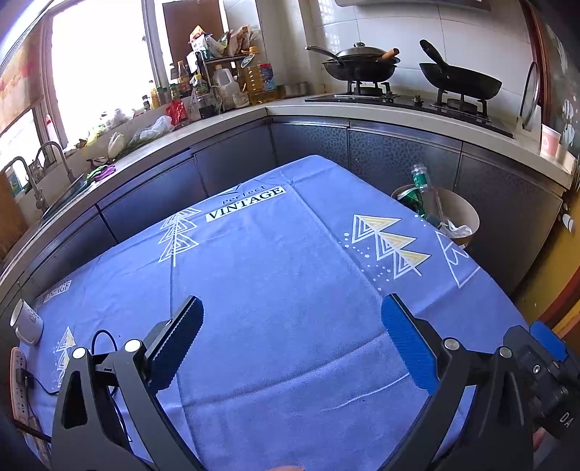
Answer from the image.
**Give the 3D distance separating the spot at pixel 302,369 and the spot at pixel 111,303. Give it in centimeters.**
35 centimeters.

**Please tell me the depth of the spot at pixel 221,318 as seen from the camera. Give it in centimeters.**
26 centimeters.

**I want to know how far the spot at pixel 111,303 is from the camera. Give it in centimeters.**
29 centimeters.

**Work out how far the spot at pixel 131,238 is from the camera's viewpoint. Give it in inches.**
17 inches.

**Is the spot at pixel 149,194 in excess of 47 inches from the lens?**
No.

